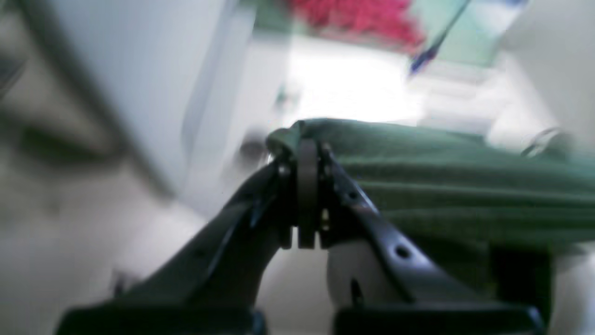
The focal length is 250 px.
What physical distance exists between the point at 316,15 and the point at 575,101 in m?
0.782

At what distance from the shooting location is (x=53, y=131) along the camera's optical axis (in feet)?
1.430

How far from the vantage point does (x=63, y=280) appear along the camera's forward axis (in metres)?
0.324

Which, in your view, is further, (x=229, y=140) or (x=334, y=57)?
(x=334, y=57)

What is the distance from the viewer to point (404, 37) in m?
0.746

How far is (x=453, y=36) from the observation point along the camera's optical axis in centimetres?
81.4

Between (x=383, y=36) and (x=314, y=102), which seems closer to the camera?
(x=314, y=102)

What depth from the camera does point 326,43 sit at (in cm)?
70.0

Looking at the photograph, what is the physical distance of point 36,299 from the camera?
30.8cm

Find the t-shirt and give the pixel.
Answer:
(441, 177)

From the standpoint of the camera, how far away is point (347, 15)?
766 mm

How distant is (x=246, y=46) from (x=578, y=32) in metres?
0.925

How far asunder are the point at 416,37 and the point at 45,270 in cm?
96.5

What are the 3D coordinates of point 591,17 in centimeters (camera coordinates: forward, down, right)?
(65.2, -40.8, 77.6)

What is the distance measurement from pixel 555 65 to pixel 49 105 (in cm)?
129.4

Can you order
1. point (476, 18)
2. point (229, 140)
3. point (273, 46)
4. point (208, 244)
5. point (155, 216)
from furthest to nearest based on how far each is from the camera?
1. point (476, 18)
2. point (273, 46)
3. point (229, 140)
4. point (155, 216)
5. point (208, 244)

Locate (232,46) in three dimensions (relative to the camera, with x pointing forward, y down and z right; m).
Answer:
(0.653, -0.320, -0.180)

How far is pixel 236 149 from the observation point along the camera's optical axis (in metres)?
0.500
